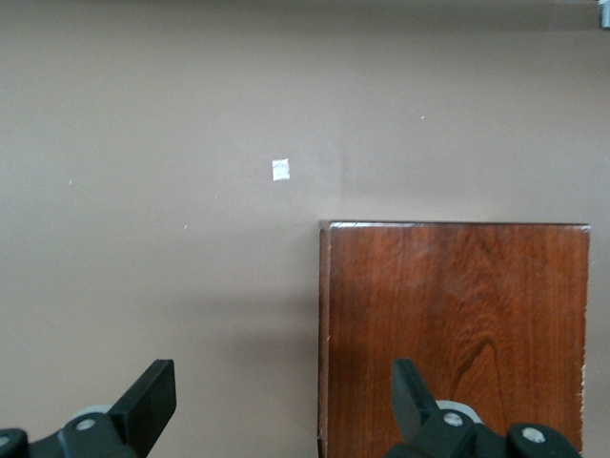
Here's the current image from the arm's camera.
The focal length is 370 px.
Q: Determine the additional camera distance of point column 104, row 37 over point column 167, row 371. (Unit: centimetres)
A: Approximately 39.9 centimetres
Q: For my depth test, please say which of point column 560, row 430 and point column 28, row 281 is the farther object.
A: Point column 28, row 281
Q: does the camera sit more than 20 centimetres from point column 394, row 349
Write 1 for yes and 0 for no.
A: 1
